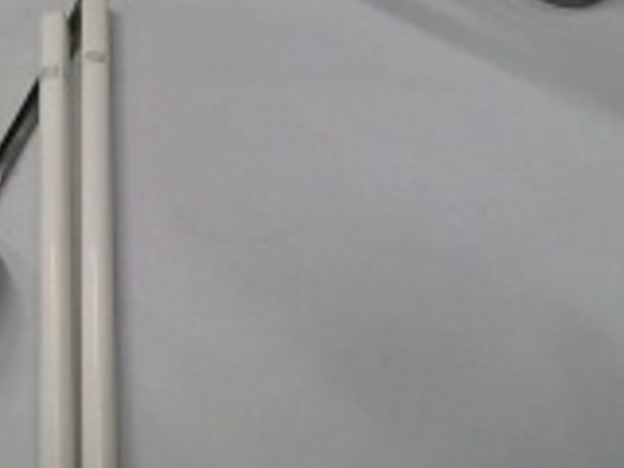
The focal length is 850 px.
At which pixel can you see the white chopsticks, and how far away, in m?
(72, 341), 0.166 m

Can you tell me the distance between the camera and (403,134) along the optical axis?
19.9cm

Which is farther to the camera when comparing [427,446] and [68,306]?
[68,306]

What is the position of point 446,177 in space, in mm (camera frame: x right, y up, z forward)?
(29, 12, 188)

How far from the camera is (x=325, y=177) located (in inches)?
7.53

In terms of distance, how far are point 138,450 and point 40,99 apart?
0.356ft

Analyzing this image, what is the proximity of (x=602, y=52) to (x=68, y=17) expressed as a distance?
0.483 ft

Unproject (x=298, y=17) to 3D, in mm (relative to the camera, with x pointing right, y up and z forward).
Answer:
(-4, 60, 234)

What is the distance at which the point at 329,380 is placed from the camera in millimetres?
156

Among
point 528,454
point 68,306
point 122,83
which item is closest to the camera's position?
point 528,454

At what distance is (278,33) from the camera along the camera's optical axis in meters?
0.230

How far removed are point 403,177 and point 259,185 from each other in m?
0.032

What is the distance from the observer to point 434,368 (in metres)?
0.156

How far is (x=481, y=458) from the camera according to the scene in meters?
0.144

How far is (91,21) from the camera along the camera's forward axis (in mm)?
233

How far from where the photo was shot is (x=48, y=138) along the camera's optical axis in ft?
0.679

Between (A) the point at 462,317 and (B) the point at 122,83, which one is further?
(B) the point at 122,83

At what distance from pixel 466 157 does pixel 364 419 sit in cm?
6.9
